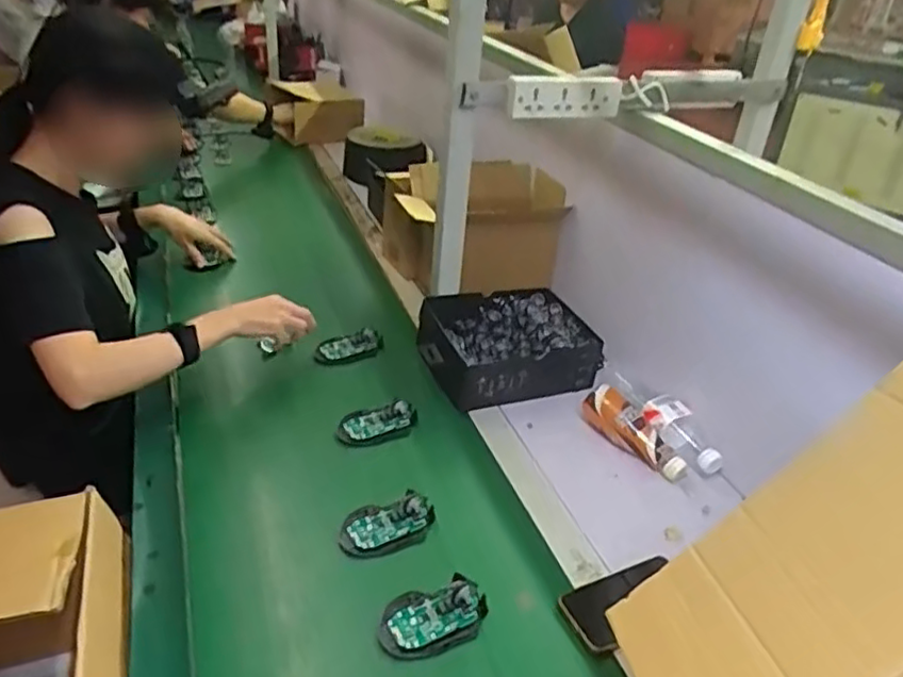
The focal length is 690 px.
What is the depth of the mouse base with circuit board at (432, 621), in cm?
71.8
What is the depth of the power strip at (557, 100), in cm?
96.0
